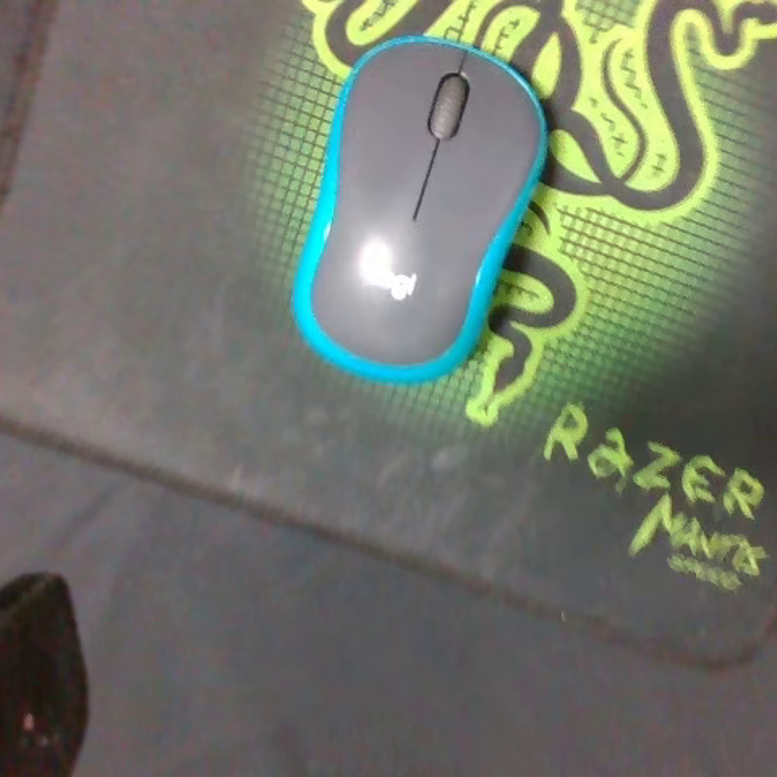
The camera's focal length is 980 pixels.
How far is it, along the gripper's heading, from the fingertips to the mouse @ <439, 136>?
Around 13.4 centimetres to go.
